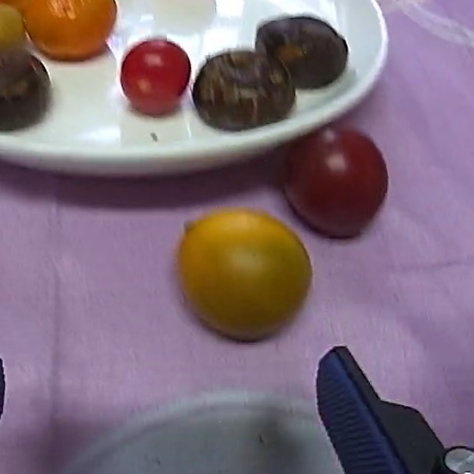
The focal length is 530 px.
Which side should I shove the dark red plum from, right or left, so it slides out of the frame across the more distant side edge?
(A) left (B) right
B
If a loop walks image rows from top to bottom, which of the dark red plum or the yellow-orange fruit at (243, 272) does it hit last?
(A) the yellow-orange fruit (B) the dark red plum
A
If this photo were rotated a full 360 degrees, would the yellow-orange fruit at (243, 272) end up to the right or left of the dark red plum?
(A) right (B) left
B
